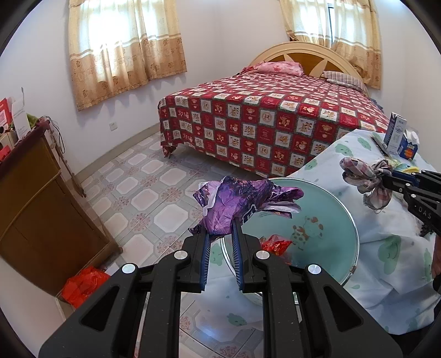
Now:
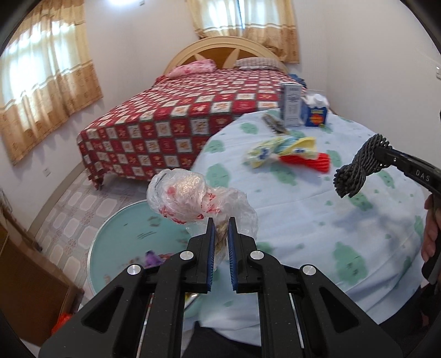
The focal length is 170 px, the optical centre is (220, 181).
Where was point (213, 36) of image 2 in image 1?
[304, 41]
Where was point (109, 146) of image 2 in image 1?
[197, 117]
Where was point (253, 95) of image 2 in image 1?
[354, 112]
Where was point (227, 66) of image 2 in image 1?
[313, 74]
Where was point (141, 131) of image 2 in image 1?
[241, 113]
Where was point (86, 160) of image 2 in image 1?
[164, 125]
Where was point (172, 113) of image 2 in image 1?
[281, 106]
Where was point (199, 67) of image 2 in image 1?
[289, 69]
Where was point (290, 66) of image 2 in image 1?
[371, 91]
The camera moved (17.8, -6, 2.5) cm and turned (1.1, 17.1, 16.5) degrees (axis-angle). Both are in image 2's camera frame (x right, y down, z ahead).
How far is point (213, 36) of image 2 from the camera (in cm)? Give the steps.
In image 1: (304, 41)
Lens distortion: too large to triangulate
Depth by eye ≈ 182.7 cm
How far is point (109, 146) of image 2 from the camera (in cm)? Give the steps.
In image 1: (197, 117)
Lens distortion: too large to triangulate
Depth by eye ≈ 92.7 cm
